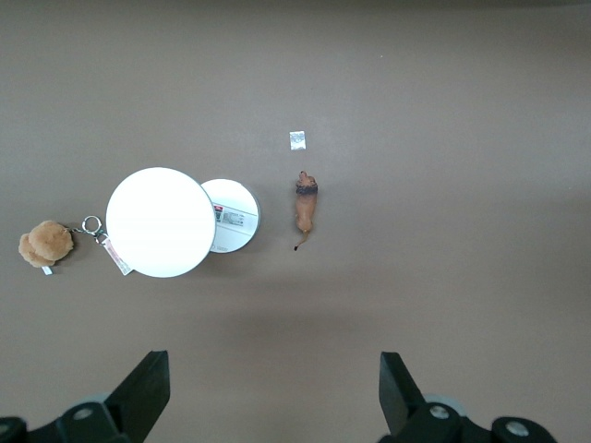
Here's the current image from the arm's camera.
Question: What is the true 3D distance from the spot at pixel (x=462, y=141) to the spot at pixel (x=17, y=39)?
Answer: 0.745 metres.

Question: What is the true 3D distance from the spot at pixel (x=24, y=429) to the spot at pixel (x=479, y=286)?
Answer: 0.647 metres.

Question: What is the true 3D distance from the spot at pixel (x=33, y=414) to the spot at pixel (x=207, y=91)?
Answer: 0.636 metres.

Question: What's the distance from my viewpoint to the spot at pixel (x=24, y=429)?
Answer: 0.098 metres.

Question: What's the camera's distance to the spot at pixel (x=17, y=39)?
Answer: 0.575 metres.

